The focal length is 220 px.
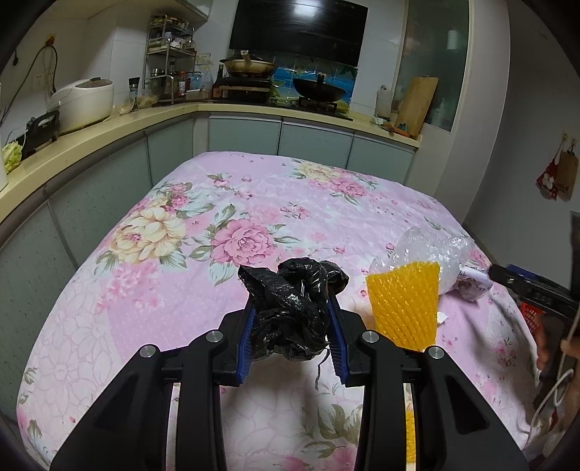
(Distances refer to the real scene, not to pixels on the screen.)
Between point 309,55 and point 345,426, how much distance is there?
164.0 centimetres

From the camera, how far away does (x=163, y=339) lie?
14.7 centimetres

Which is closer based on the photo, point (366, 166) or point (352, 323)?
point (352, 323)

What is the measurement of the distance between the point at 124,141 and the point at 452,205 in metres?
1.399

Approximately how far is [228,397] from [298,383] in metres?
0.052

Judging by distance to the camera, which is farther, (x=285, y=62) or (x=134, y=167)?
(x=285, y=62)

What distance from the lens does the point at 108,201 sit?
0.445 meters

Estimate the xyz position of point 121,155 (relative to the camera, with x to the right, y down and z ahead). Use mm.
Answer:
(-469, -236, 458)

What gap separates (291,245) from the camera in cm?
26.9

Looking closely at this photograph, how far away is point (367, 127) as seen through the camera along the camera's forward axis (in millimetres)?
972

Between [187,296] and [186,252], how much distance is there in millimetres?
61

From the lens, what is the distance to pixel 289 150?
1.050 meters

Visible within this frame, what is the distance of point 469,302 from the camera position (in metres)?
0.228

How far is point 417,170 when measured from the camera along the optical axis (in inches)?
40.47

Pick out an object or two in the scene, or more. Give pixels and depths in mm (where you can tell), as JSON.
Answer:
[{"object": "floral tablecloth", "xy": [253, 202], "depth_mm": 329}, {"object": "kitchen counter", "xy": [90, 133]}, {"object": "crumpled black plastic bag", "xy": [293, 308], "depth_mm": 94}, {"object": "white wrapper", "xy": [473, 284], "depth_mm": 216}, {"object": "clear plastic bag", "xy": [428, 253]}, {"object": "yellow foam net", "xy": [404, 304]}]

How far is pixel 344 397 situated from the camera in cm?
13.4

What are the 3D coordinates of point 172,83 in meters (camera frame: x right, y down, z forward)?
(-0.633, -0.850, 0.857)

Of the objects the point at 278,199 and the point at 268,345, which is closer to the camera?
the point at 268,345
